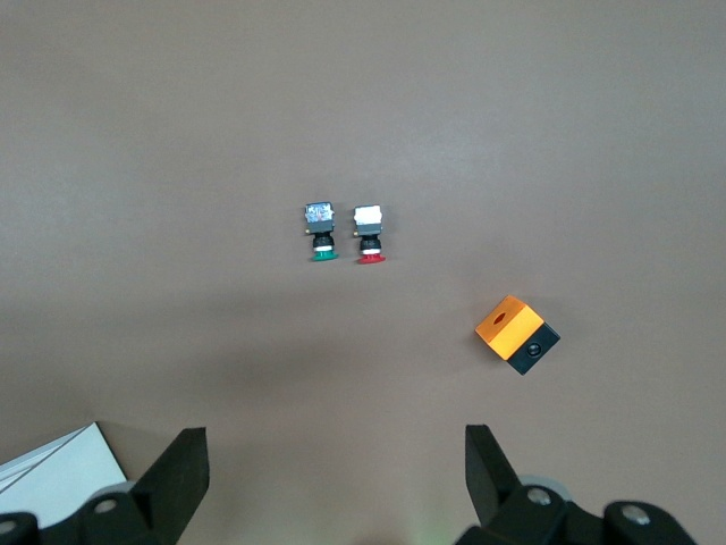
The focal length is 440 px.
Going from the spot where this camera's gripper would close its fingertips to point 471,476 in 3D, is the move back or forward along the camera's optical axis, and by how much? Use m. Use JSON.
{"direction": "back", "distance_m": 0.023}

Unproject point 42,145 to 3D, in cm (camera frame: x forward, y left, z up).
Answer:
(61.2, 45.5, 18.1)

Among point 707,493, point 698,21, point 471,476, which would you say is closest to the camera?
point 471,476

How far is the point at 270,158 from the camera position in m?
0.612

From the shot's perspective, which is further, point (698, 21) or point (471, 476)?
point (698, 21)

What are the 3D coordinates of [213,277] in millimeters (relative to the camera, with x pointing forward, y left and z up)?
(638, 221, -5)

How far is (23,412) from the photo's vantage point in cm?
66.8

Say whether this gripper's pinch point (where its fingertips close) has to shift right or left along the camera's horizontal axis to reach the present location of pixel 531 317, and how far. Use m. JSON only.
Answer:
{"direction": "right", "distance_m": 0.224}

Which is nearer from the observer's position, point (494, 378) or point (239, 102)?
point (239, 102)

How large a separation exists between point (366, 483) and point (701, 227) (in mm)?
622

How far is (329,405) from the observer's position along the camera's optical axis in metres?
0.665

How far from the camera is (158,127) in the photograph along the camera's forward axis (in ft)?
1.992

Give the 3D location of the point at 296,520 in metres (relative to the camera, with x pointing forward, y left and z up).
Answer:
(0.695, 0.110, -0.392)

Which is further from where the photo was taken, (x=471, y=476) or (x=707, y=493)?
(x=707, y=493)

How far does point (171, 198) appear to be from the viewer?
621 mm

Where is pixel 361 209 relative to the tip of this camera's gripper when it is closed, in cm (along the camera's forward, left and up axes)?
(43.5, -0.5, 14.8)

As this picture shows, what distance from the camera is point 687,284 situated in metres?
0.633

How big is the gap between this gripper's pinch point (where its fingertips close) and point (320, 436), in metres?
0.546

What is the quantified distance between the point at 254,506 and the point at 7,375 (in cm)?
42.7

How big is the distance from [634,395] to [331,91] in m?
0.631

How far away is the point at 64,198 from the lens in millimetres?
622

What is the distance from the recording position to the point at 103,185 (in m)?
0.619

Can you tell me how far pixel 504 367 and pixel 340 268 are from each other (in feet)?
0.934

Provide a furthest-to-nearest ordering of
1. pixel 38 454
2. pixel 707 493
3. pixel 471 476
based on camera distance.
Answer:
pixel 707 493, pixel 38 454, pixel 471 476

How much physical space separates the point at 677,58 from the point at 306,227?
1.816 ft

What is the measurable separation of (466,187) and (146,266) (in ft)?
1.553

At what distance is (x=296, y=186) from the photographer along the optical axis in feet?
2.029
